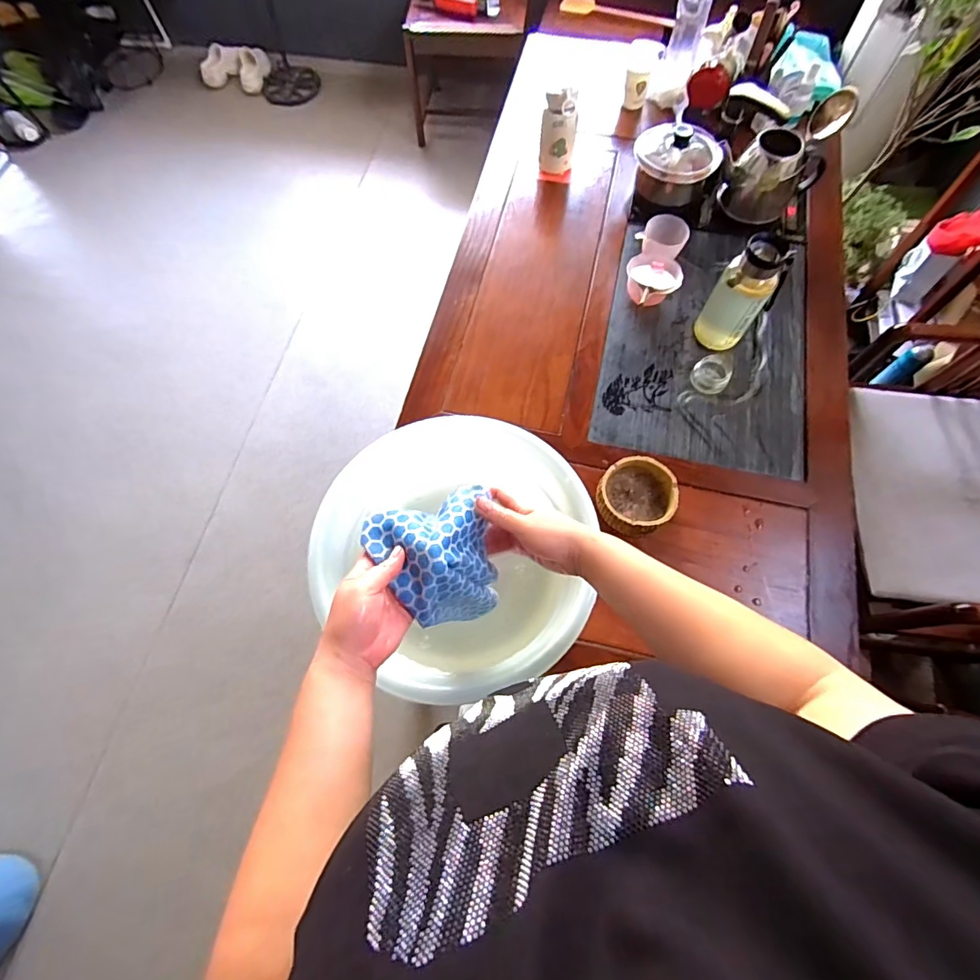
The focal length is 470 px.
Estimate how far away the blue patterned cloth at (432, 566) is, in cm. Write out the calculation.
Opposite edges: (458, 489), (457, 622)
True size ≈ 15.2 cm
Apparent size = sqrt((458 - 457)^2 + (622 - 489)^2) = 133 px
Distance from the camera = focal length * true size / apparent size = 470 * 15.2 / 133 = 53.7 cm
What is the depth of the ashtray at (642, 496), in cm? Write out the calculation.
Opposite edges: (594, 496), (679, 496)
True size ≈ 13.7 cm
Apparent size = 679 - 594 = 85 px
Distance from the camera = focal length * true size / apparent size = 470 * 13.7 / 85 = 75.8 cm
